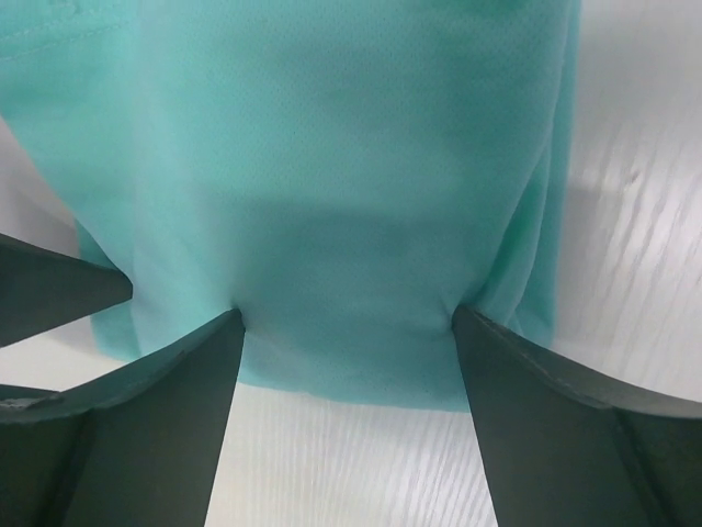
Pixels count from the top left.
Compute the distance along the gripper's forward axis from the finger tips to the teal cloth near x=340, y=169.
The teal cloth is 1.5 inches ahead.
